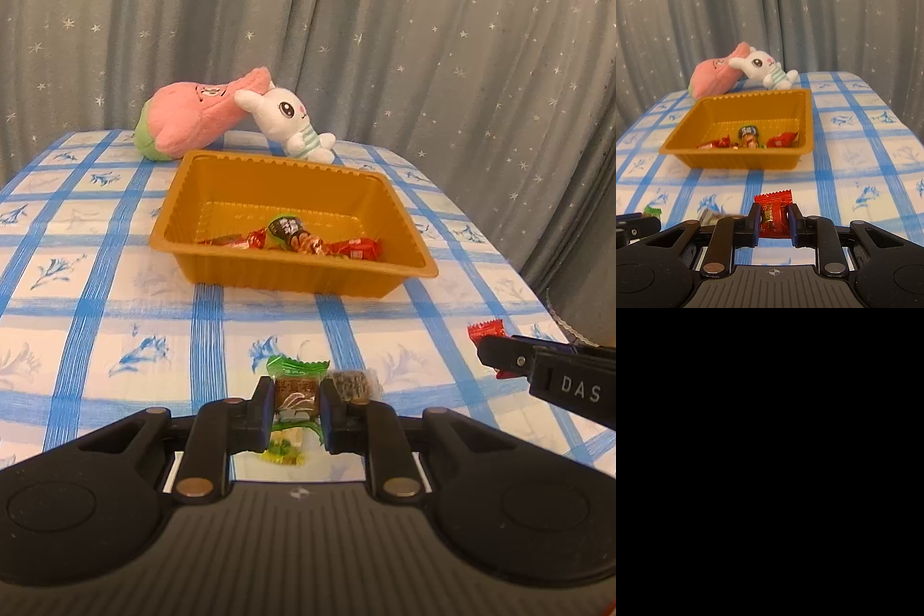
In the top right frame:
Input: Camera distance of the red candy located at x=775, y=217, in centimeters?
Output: Along the camera's viewing axis, the red candy located at x=775, y=217 is 13.0 cm out.
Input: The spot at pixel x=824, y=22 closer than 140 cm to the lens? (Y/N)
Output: Y
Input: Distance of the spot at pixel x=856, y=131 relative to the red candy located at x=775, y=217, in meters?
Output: distance from the red candy located at x=775, y=217 to the spot at pixel x=856, y=131 is roughly 0.340 m
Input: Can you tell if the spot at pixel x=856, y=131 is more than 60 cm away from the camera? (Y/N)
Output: N
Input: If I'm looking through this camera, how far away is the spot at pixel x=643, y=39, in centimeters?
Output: The range from the camera to the spot at pixel x=643, y=39 is 68.6 cm.
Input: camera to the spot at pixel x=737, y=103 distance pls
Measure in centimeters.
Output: The estimated depth of the spot at pixel x=737, y=103 from the camera is 46.8 cm.
